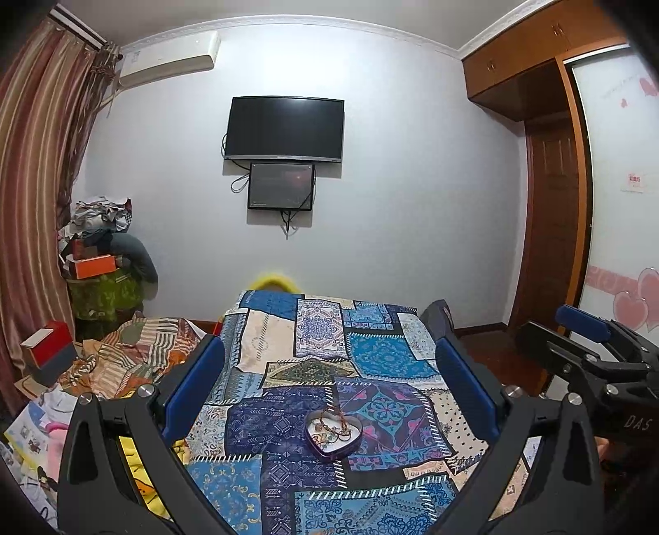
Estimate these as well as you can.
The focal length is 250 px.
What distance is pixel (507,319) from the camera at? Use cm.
195.6 cm
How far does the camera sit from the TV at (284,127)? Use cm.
136.5 cm
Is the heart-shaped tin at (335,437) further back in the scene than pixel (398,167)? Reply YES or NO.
NO
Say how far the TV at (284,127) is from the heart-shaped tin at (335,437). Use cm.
154.3 cm
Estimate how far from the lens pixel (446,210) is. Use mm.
1692 mm
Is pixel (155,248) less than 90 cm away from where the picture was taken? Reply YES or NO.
NO
